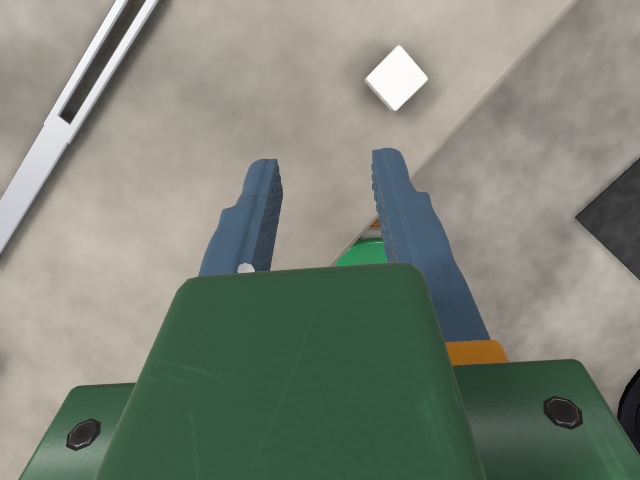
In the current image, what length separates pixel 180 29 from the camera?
0.949 feet

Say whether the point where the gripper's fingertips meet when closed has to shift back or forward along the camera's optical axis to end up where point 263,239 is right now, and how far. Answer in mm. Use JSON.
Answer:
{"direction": "back", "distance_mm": 44}

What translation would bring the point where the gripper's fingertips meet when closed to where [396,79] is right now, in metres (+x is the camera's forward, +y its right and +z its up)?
(0.107, 0.048, 0.079)

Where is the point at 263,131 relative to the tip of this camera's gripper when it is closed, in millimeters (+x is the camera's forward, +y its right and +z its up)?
(142, -45, 54)

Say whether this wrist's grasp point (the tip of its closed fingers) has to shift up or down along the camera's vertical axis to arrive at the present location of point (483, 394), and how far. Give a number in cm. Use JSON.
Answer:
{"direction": "down", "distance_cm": 4.9}

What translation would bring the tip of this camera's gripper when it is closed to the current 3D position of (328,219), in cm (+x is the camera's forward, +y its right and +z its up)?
(16.2, 0.4, -1.1)

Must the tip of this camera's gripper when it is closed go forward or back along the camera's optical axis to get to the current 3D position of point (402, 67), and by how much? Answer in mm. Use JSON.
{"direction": "forward", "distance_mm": 105}

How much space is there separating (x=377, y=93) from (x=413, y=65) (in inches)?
1.14

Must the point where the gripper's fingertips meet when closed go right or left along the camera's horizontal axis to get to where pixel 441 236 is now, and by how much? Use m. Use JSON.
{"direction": "right", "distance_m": 0.029}

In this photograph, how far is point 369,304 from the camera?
0.04 meters

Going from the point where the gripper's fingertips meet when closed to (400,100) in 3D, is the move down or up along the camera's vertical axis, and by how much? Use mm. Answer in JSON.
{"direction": "up", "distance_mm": 67}

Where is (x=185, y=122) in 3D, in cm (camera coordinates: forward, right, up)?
(30.9, -10.1, 8.8)

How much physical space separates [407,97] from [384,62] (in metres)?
0.03

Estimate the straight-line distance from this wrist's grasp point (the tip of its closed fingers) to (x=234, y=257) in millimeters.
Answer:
70

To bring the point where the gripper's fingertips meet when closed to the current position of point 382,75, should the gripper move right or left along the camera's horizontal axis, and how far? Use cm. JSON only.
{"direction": "right", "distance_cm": 3.9}

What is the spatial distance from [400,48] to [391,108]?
3.7 cm

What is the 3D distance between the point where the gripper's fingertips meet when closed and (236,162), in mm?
168

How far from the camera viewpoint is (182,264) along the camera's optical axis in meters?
0.34

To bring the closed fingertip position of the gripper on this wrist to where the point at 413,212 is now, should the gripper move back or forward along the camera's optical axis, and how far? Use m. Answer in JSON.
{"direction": "back", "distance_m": 0.048}

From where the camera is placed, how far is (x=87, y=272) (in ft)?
1.15
